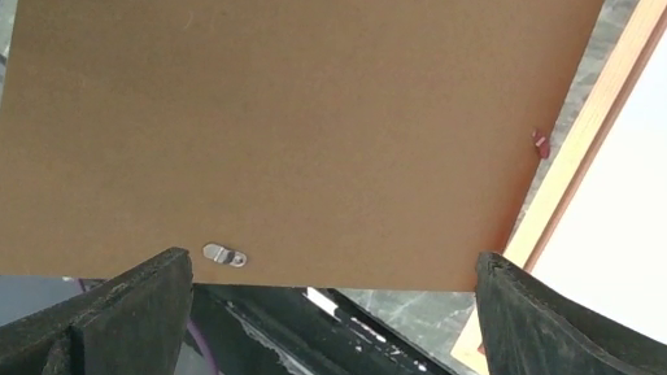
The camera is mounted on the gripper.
**How far do the fingertips need to slide left or right to match up with the small metal clip seen at (230,257)?**
2.1 inches to the left

**How far does the TCP still need to travel forward to reach the level of the brown backing board seen at (279,101)?**
~4.5 inches

**On which side, left or right, of the fingers is the brown backing board seen at (279,101)?**
left

